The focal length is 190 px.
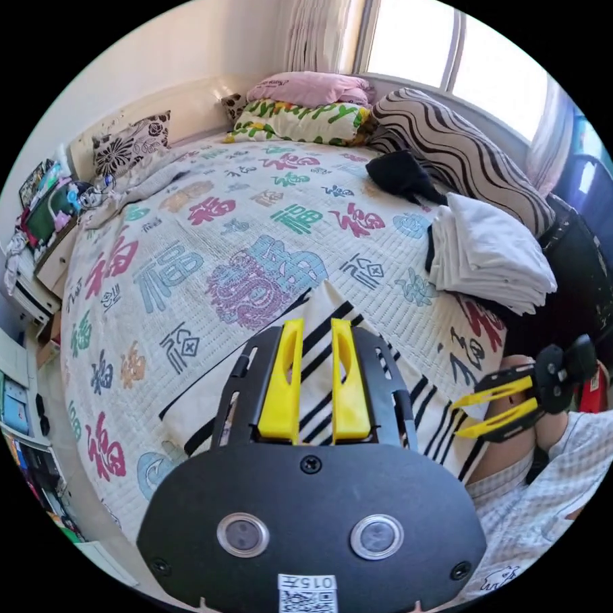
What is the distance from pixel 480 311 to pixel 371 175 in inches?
21.73

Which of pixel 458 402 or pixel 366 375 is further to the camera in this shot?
pixel 458 402

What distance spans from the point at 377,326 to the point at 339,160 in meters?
0.793

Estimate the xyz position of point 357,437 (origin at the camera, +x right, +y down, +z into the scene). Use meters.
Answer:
(0.018, 0.047, 0.057)

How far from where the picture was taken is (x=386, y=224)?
439mm

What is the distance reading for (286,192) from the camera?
0.495 m

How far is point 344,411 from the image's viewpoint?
0.065m

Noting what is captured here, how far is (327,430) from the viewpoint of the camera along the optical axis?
7.99 inches

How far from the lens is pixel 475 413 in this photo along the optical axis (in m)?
0.209

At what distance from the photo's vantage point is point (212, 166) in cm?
67.1

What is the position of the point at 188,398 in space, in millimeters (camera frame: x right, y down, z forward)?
(-172, 130, 222)

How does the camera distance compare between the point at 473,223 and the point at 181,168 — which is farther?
the point at 181,168

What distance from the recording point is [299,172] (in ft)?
1.902

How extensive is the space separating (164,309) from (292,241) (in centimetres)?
28.2

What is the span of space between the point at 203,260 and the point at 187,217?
0.716 ft

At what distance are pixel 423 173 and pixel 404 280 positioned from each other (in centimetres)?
43.1

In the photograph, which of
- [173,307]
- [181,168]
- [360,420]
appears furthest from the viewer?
[181,168]

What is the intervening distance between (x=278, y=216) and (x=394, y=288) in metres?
0.314

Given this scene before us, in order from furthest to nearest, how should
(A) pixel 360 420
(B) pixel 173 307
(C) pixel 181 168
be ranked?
(C) pixel 181 168
(B) pixel 173 307
(A) pixel 360 420

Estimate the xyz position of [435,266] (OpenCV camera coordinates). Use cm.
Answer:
(26.8, -8.8, 33.6)

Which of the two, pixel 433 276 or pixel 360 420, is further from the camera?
pixel 433 276

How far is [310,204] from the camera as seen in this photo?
1.513 feet

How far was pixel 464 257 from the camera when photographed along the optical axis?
263mm
